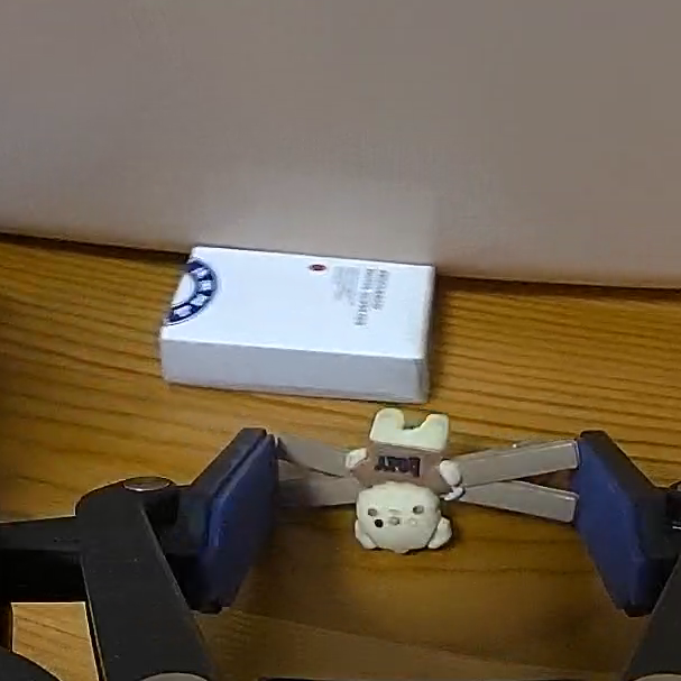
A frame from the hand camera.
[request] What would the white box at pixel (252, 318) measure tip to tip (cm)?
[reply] 5.8 cm
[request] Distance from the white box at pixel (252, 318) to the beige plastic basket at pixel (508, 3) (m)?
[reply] 0.087 m
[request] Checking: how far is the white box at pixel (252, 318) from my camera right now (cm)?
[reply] 18.0 cm
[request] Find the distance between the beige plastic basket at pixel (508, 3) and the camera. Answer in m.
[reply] 0.146 m
